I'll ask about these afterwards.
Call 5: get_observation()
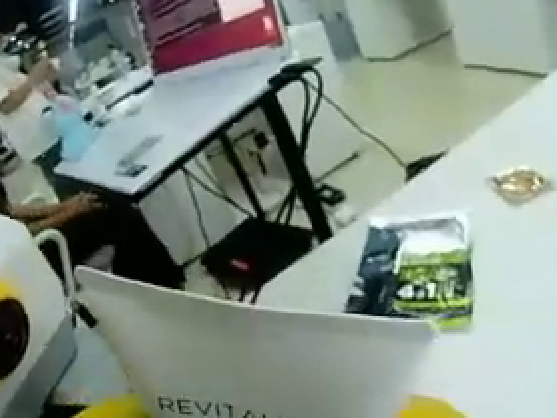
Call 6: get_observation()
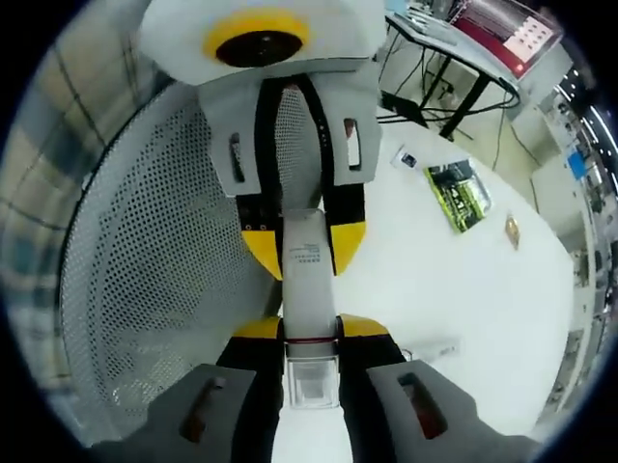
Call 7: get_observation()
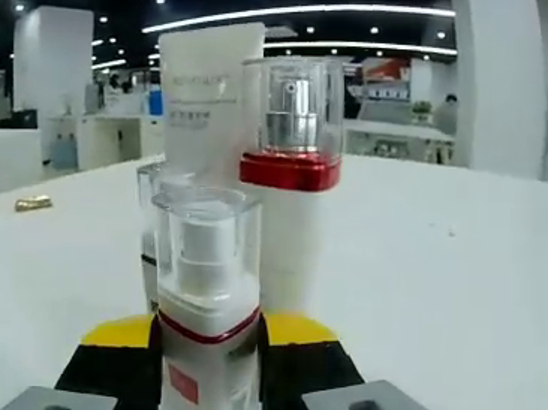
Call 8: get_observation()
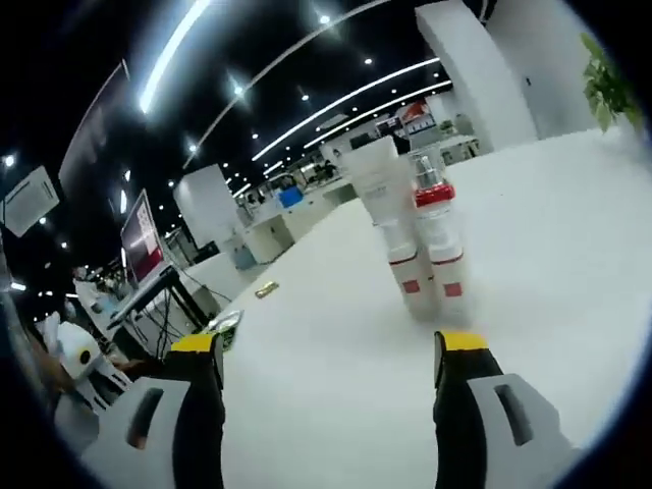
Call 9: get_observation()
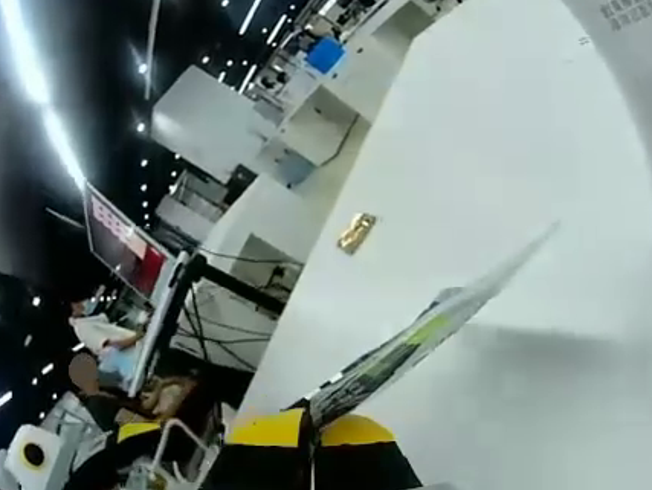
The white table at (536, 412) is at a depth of 13.5 cm.
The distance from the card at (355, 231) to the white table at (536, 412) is 35.4 cm.
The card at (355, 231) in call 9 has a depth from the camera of 46.1 cm.
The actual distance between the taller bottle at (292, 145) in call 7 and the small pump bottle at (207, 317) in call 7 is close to 6.7 cm.
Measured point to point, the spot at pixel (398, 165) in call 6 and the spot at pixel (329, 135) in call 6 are 22.6 cm apart.
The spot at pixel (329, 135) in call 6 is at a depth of 9.1 cm.
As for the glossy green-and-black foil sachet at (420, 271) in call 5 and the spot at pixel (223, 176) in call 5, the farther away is the spot at pixel (223, 176) in call 5.
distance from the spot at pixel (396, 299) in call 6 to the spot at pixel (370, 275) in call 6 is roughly 4.5 cm
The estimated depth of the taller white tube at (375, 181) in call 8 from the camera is 19.4 cm.
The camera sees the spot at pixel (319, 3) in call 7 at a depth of 423.1 cm.
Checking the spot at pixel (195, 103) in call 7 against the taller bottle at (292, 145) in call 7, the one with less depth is the taller bottle at (292, 145) in call 7.
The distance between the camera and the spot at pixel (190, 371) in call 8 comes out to 6.3 cm.
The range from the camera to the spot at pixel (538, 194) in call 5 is 39.8 cm.
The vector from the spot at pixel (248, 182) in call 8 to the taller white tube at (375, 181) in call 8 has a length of 594.7 cm.
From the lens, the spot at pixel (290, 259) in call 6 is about 11.9 cm away.
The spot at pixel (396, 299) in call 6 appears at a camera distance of 21.5 cm.
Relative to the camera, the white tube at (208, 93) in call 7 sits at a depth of 13.4 cm.
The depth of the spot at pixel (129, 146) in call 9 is 423.4 cm.
